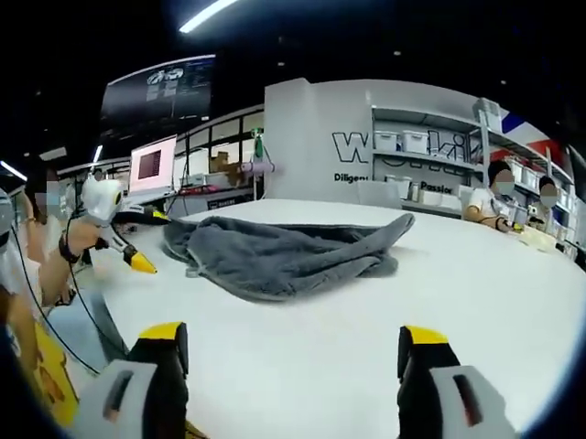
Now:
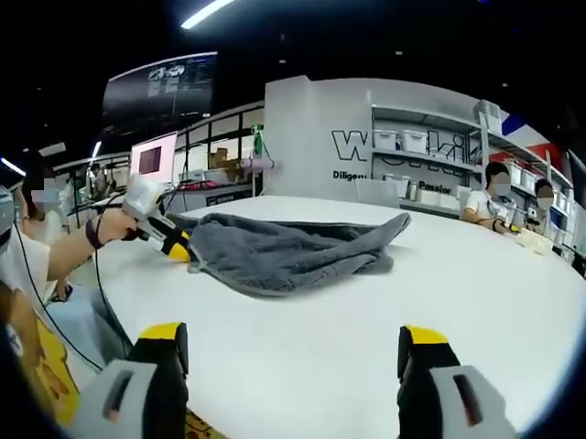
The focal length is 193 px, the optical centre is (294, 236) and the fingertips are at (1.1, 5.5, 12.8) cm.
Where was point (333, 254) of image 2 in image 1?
[335, 257]
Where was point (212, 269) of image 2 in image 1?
[211, 273]
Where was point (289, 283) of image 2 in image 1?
[290, 287]
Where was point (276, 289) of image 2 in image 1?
[276, 293]
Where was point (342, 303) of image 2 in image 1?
[345, 307]
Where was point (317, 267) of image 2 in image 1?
[318, 270]
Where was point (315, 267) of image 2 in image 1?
[316, 270]
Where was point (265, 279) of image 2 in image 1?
[265, 283]
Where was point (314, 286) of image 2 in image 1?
[315, 290]
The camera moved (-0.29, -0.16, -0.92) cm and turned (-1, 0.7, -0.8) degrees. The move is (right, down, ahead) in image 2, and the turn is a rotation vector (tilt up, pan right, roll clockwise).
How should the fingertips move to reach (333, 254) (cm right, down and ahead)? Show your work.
Match in image 1: (335, 257)
Lens distortion: small
Corrected for the turn = (335, 257) rotated by (1, -0.7, 0.8) degrees = (332, 254)
Parallax in x = 332 − 333 = -1 px, too small to triangulate
Estimated depth ≈ 30.6 cm
Right of the camera ≈ 6.3 cm
Down from the camera ≈ 3.0 cm
From the fingertips = (right, down, depth) − fingertips = (6.3, 3.0, 30.6) − (1.1, 5.5, 12.8) = (5.2, -2.5, 17.8) cm
Between the fingers? no
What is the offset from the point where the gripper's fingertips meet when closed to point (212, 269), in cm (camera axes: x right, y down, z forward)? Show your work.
Match in image 1: (211, 273)
Lens distortion: small
Corrected for the turn = (211, 273) rotated by (1, -0.7, 0.8) degrees = (208, 269)
Parallax in x = 208 − 212 = -4 px, too small to triangulate
Estimated depth ≈ 30.5 cm
Right of the camera ≈ -13.8 cm
Down from the camera ≈ 5.7 cm
From the fingertips = (right, down, depth) − fingertips = (-13.8, 5.7, 30.5) − (1.1, 5.5, 12.8) = (-14.9, 0.2, 17.7) cm
Between the fingers? no
